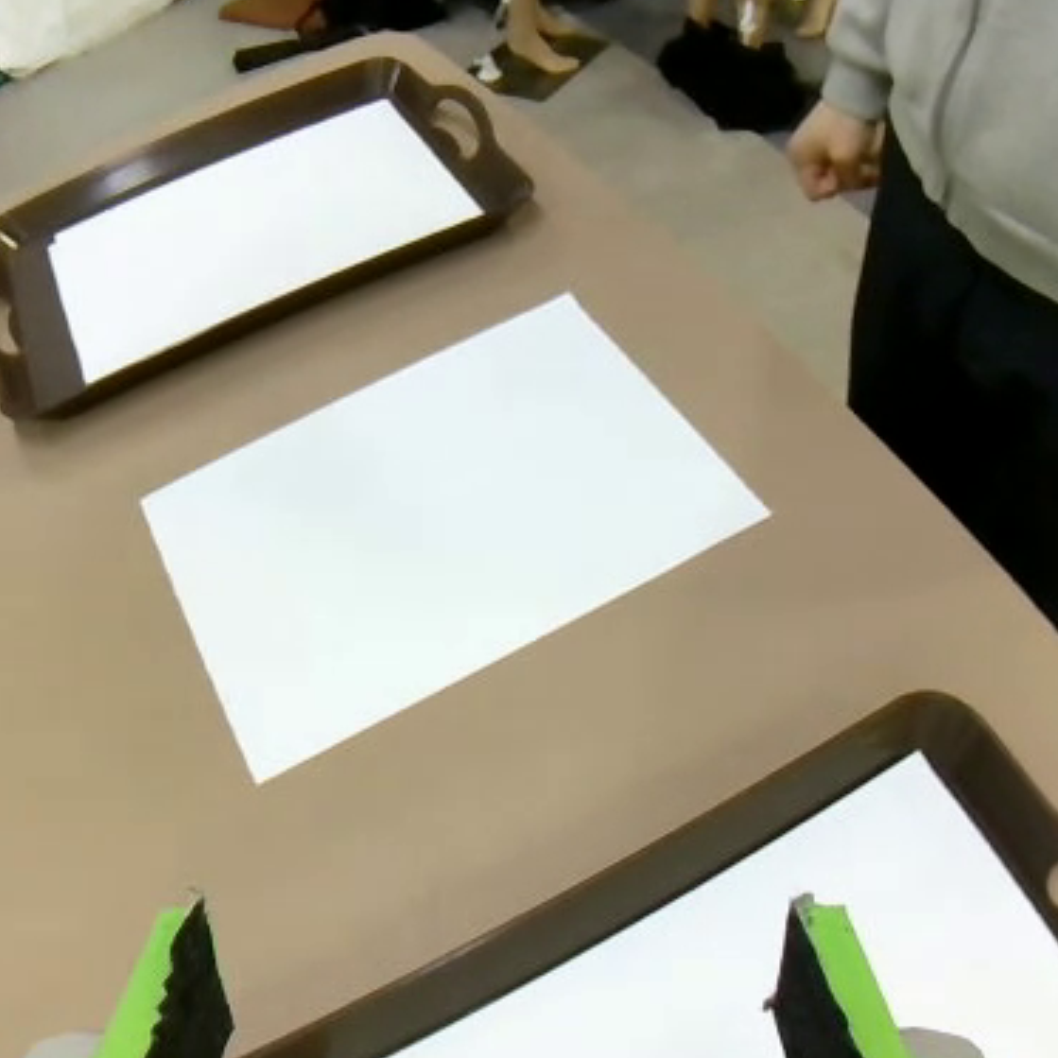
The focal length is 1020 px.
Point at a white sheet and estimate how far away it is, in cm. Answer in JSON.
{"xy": [480, 497], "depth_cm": 54.8}
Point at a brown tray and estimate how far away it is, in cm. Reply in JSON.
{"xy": [41, 381], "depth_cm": 64.7}
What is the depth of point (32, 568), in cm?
56.4
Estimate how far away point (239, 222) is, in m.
0.708
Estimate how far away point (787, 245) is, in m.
1.927
